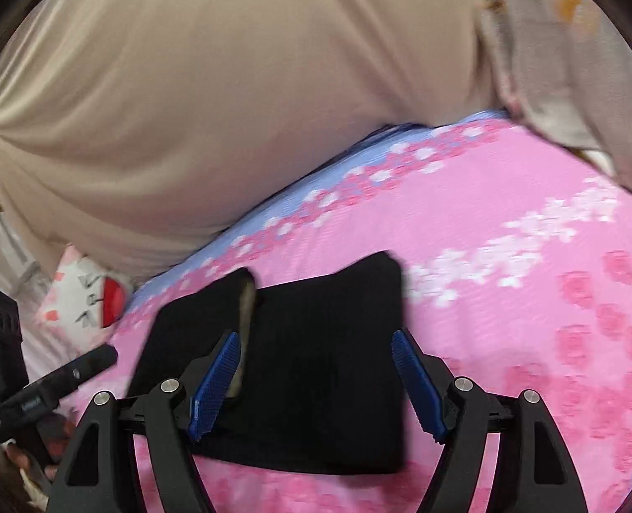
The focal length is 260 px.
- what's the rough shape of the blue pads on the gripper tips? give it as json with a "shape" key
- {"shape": "rectangular"}
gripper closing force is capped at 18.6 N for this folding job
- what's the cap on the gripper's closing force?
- 18.6 N
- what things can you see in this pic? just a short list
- folded black cloth, pink floral bedspread, beige cloth, small cushion with a face, gripper fingers, part of a hand
- Next, the distance between the pants at column 315, row 362 and the beige cloth backdrop at column 231, row 113. In inches, please.
- Approximately 15.4 in.
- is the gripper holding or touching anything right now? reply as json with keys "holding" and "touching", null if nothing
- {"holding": null, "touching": null}
- The beige cloth backdrop at column 231, row 113 and point column 298, row 160: which of them is farther from the lens?
- Point column 298, row 160.
- Please tell me the depth of the pants at column 315, row 362 as seen from the camera. In inches, please.
- Approximately 7.6 in.
